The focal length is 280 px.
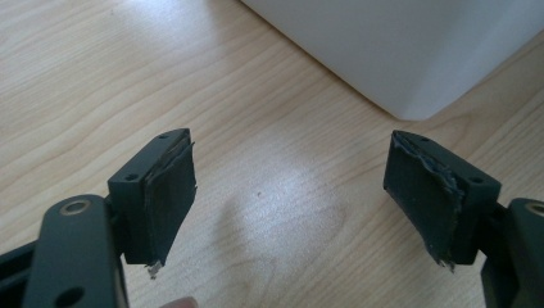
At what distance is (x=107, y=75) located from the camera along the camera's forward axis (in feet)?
0.568

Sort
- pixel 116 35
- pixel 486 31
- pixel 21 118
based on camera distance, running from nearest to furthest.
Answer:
pixel 486 31 → pixel 21 118 → pixel 116 35

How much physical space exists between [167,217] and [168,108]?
88 millimetres

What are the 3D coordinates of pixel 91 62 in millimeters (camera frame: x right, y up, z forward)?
(-118, 60, 180)

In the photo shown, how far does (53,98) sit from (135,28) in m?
0.069

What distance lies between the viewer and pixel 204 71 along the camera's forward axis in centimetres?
16.7

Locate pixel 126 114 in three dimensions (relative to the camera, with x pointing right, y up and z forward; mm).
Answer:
(-83, 22, 157)

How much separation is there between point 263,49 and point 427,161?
124mm

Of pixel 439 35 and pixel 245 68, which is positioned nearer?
pixel 439 35

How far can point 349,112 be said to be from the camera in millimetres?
145

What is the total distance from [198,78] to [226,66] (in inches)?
0.73

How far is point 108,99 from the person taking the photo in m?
0.164

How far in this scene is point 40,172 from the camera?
144 millimetres

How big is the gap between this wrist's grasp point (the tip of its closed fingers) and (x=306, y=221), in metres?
0.038

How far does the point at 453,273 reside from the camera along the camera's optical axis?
10.6 cm

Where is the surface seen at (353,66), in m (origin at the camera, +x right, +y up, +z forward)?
(0.039, 0.043, 0.135)

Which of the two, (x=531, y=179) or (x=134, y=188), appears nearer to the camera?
(x=134, y=188)

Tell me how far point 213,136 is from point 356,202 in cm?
7.7

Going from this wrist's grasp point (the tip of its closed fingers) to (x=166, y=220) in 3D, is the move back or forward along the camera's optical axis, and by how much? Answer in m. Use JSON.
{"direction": "back", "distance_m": 0.023}

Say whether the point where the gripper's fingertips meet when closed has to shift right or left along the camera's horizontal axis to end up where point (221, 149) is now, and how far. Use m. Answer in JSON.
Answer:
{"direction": "left", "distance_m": 0.030}

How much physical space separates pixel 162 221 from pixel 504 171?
0.469ft

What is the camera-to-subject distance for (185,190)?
100 mm

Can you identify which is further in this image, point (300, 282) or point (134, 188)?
point (300, 282)

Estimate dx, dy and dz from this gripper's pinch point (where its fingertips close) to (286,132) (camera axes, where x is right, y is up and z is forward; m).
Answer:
(0.003, 0.006, 0.035)

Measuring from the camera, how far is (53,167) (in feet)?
0.476

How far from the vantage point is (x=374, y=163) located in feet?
0.429

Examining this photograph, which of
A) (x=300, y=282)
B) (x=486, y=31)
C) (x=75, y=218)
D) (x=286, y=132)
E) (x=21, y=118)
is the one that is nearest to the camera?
(x=75, y=218)
